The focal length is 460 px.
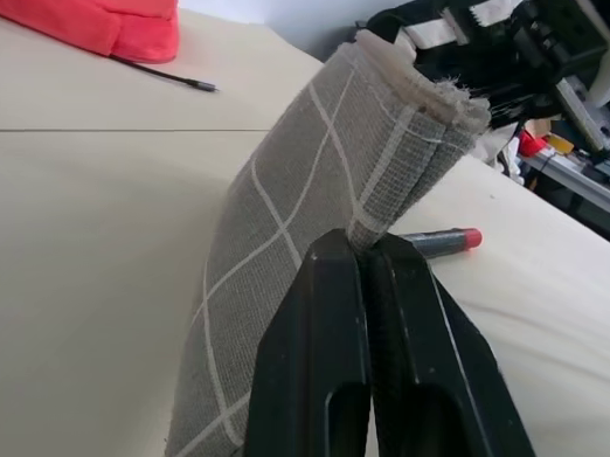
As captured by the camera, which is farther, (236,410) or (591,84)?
(591,84)

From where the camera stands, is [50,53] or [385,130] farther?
[50,53]

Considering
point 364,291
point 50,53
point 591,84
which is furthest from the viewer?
point 50,53

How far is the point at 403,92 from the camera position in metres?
0.080

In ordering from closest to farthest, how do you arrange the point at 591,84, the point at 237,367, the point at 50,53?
the point at 237,367 → the point at 591,84 → the point at 50,53

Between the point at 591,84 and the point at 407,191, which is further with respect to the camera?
the point at 591,84

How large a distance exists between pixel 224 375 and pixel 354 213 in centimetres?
5.2

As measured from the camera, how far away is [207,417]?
0.346 feet

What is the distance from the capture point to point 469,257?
0.378 m

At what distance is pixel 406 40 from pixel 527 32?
69.5cm

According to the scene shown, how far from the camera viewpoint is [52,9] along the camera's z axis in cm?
39.3

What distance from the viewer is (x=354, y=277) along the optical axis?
7.1cm

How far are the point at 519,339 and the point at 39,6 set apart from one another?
0.457 metres

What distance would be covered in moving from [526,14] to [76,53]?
0.351 m

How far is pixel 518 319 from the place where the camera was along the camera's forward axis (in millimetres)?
322

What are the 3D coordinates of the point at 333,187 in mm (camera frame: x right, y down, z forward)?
(7, -11, 120)

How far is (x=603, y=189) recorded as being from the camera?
1.093 metres

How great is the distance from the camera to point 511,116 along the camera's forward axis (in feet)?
0.687

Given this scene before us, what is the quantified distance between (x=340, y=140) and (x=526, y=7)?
0.130 meters

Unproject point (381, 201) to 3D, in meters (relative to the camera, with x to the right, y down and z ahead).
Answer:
(0.013, -0.005, 0.081)

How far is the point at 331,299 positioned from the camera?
67 millimetres

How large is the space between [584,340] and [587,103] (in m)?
0.213

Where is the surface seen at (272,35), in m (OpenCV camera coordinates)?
(-0.058, -0.346, 0.821)
